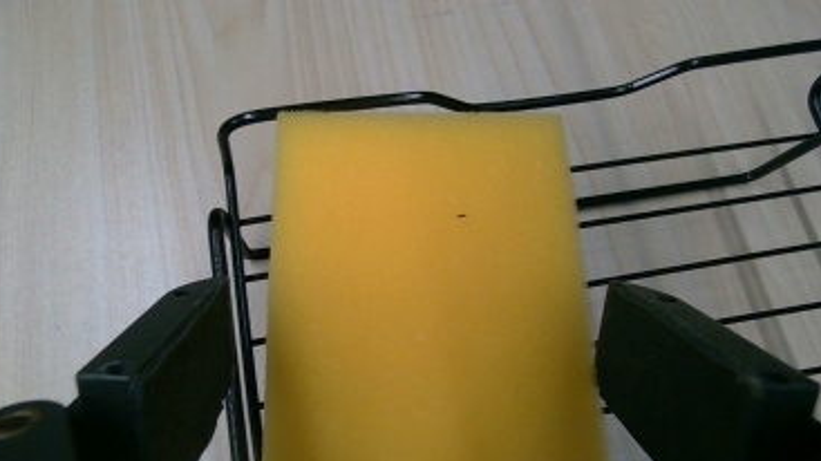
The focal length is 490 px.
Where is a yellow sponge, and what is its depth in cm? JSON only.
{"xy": [435, 430], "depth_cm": 9.8}
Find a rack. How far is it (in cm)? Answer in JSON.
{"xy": [703, 198], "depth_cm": 18.8}
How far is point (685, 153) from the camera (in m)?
0.191
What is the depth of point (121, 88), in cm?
19.3
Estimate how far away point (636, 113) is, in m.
0.197
